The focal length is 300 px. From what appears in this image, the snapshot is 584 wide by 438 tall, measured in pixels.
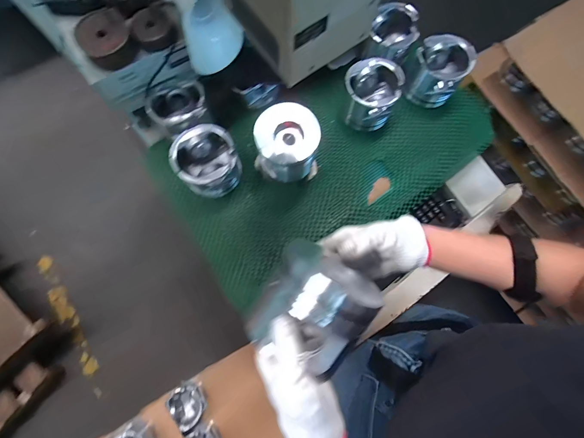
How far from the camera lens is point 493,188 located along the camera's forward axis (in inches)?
28.89

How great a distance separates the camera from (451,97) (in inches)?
27.37

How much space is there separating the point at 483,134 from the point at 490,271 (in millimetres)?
483

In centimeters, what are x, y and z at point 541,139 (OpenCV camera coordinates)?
(69.9, -22.2, 84.5)

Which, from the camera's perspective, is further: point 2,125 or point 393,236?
point 2,125

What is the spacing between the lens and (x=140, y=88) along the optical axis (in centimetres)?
59.1

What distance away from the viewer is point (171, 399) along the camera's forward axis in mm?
966

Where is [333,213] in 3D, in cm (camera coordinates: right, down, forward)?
(8.5, -1.1, 61.4)

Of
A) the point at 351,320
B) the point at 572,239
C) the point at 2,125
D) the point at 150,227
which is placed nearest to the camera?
the point at 351,320

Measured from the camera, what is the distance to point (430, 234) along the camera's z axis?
397mm

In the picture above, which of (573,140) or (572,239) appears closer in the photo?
(573,140)

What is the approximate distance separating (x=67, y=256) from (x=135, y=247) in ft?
1.266

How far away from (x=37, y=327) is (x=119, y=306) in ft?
2.282

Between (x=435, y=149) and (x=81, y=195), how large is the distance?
1856 mm

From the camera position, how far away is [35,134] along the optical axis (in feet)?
5.337

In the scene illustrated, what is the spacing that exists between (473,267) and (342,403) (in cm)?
33.4

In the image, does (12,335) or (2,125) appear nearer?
(12,335)

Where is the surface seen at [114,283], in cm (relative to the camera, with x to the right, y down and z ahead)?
(-105.5, 38.2, 179.6)

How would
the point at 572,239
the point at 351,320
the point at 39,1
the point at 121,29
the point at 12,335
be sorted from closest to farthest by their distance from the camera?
1. the point at 351,320
2. the point at 121,29
3. the point at 39,1
4. the point at 572,239
5. the point at 12,335

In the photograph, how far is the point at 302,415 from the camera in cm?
25.9

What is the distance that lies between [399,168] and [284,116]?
0.921 ft

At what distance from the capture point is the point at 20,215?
56.74 inches

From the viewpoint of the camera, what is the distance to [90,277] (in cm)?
168.0
